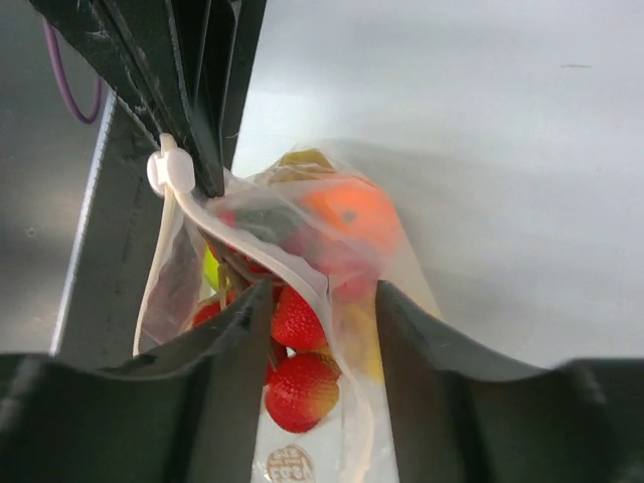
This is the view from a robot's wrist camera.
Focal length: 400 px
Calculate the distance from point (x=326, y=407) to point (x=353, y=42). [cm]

35.3 cm

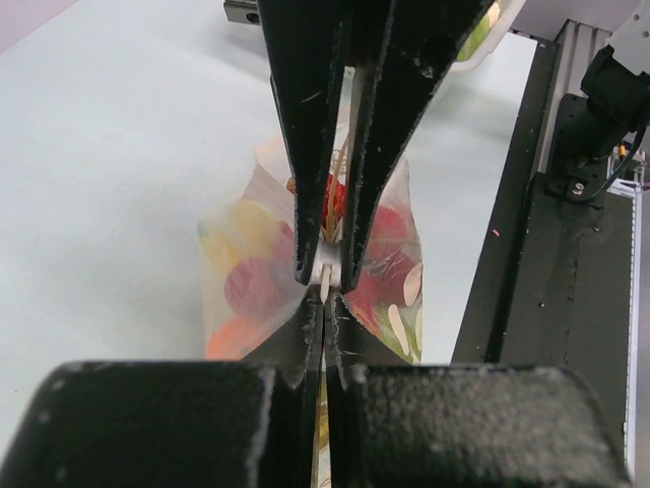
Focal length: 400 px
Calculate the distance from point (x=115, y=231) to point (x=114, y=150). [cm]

11.7 cm

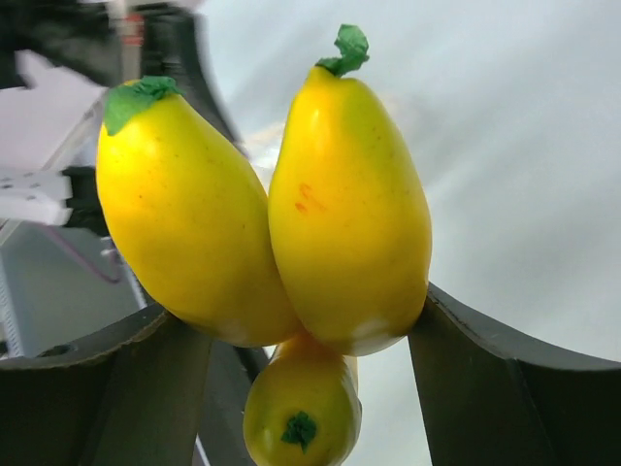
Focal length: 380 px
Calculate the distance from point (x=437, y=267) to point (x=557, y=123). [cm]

19.7 cm

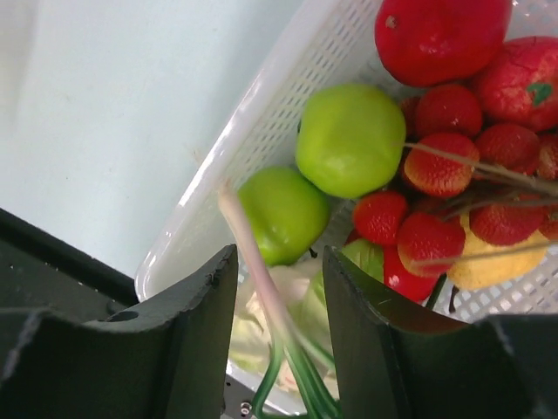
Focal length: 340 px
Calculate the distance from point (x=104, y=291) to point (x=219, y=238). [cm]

20.2 cm

